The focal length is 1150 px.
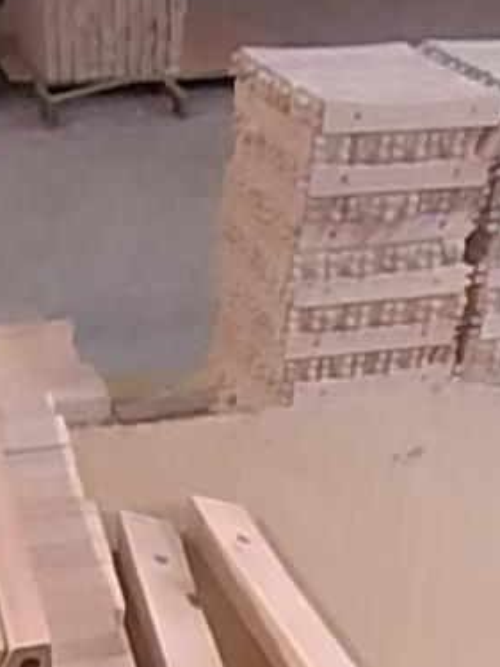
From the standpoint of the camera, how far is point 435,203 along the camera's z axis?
4.936ft

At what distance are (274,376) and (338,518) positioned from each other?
82.0cm

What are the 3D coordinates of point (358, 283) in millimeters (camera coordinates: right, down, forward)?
(142, -65, 1534)

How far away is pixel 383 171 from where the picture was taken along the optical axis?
1455mm

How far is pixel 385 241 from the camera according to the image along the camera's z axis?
151.4 centimetres

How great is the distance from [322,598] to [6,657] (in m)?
0.314

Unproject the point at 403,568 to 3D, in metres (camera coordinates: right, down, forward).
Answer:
(0.101, 0.155, 0.760)

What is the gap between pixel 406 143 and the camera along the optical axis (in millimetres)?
1446

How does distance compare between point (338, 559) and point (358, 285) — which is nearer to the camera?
point (338, 559)

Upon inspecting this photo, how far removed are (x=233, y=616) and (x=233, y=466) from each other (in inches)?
6.89

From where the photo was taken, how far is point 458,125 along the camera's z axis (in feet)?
4.750

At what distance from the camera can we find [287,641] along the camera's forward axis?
64.8 cm

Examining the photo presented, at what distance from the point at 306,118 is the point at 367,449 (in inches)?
26.16

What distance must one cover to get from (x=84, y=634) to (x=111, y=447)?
361mm

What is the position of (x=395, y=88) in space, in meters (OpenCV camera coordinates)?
(0.173, -0.292, 1.404)

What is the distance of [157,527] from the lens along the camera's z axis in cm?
73.0

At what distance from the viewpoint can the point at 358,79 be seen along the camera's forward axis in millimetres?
1448

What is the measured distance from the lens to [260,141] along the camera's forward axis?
5.067 ft

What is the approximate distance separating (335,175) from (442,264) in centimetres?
22.5
